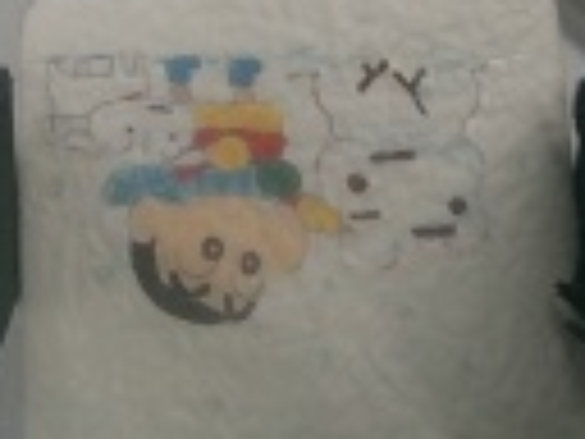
Query: Looking at this photo, what's the depth of point <116, 313> in centimetres? Just the number.
Result: 8.9
Query: the depth at point <390, 11> in centimetres? Just the number.
Result: 9.0
Query: Depth reading at point <157, 436> in centimetres? Just the number.
Result: 9.0
Query: Point <578, 6> is further than point <57, 80> by how much in centimetres? Just the number.
Result: 10.7
